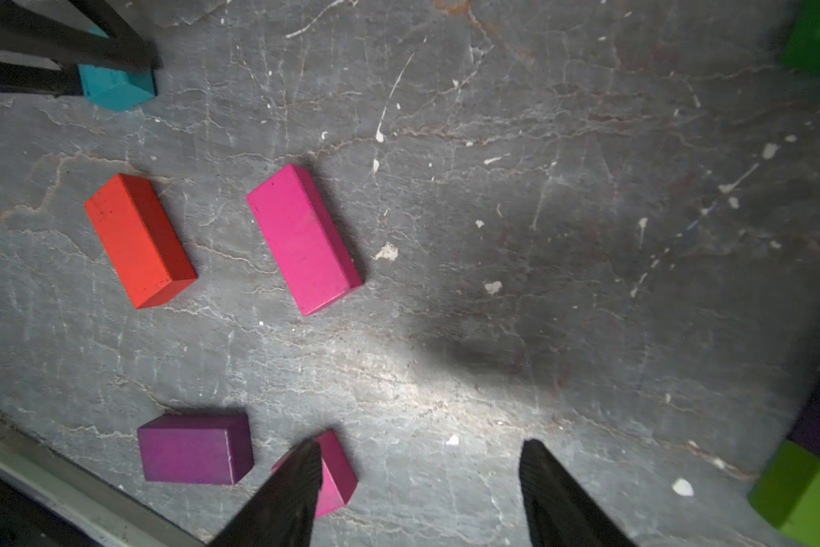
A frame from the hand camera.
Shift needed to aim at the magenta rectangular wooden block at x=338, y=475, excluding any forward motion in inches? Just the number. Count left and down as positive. (1.8, 2.5)
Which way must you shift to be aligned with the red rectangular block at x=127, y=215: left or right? left
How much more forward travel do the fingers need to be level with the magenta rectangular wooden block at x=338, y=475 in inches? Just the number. 1.3
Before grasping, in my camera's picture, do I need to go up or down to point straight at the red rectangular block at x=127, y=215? up
